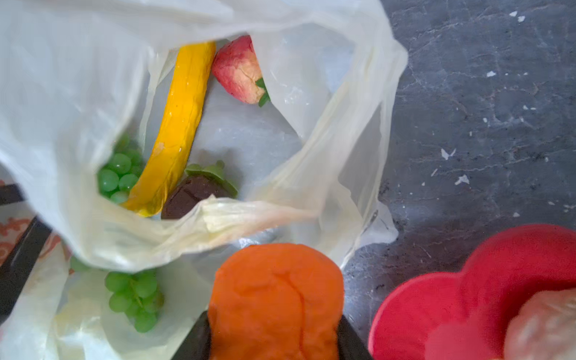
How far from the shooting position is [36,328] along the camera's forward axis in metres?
0.137

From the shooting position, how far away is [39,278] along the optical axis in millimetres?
140

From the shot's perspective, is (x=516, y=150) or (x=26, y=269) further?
(x=516, y=150)

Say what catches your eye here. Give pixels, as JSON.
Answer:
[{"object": "plastic bag", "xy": [54, 78]}]

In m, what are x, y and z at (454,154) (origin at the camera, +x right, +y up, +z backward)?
(0.144, 0.021, -0.221)

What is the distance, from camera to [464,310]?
201mm

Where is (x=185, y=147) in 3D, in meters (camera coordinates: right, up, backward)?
(-0.101, 0.030, -0.237)

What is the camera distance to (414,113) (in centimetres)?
22.9

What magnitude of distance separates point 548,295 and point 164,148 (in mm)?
318

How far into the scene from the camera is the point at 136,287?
221mm

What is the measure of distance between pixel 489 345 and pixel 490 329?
0.46 inches

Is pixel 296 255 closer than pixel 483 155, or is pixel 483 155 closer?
pixel 296 255

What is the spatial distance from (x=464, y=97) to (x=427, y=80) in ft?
0.111

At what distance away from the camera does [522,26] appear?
0.227m

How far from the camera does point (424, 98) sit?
0.752 feet

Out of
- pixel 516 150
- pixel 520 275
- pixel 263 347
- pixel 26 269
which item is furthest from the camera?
pixel 516 150

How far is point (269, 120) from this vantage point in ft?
0.804
